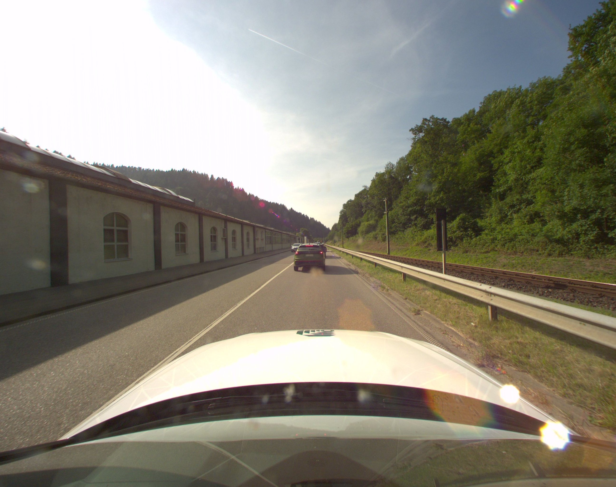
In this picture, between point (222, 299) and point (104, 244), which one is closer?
point (222, 299)

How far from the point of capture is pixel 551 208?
52.1 ft

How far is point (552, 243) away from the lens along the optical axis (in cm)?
1578

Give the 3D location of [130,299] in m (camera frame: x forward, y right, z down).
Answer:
(6.47, -5.12, 1.60)

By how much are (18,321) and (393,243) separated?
45637mm

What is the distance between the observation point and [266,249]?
4044 cm

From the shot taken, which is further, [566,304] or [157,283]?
[157,283]

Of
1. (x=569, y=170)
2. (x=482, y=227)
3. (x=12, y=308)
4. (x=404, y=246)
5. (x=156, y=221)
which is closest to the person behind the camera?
(x=12, y=308)

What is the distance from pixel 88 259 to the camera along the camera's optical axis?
9.29 metres

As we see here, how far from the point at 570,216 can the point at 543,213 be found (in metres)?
1.35

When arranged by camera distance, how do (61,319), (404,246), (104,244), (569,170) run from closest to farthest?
1. (61,319)
2. (104,244)
3. (569,170)
4. (404,246)

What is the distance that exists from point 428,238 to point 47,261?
3457cm

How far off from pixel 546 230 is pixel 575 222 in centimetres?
314

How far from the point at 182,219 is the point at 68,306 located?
11.1 m

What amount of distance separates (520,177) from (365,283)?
2829 centimetres

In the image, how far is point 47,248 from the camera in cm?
790

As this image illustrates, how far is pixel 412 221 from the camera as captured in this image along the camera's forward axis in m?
41.8

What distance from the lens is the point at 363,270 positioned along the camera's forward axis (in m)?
11.7

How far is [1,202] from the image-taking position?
680cm

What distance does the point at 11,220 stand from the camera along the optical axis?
7.01 metres

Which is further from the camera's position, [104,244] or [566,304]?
[104,244]

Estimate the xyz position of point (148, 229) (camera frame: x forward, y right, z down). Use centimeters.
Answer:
(1261, -896, -70)

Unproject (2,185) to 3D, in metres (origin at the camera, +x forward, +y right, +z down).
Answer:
(6.82, -9.17, -1.64)
